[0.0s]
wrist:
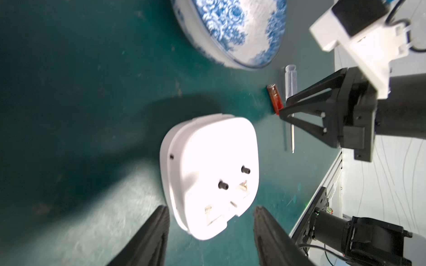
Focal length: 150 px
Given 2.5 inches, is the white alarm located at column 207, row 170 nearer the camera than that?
No.
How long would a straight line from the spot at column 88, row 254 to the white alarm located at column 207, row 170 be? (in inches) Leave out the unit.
3.8
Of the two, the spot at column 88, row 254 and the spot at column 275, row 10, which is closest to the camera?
spot at column 88, row 254
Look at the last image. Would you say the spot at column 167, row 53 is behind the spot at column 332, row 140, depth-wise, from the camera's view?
No.
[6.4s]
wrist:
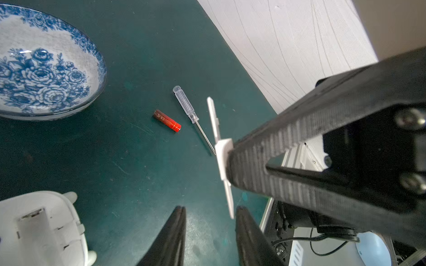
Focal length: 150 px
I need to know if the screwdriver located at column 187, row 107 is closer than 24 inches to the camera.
Yes.
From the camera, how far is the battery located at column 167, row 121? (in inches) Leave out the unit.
9.8
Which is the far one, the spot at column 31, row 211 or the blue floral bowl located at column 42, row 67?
blue floral bowl located at column 42, row 67
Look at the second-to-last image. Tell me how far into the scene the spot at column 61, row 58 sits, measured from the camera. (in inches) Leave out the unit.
3.4
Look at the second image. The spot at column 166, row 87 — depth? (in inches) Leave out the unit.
11.2
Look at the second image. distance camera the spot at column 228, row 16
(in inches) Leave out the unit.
19.2
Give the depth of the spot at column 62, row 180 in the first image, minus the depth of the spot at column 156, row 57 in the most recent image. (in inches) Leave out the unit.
-8.0
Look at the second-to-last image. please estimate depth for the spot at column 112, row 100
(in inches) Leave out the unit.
4.1
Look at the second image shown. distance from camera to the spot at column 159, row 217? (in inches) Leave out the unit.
8.0
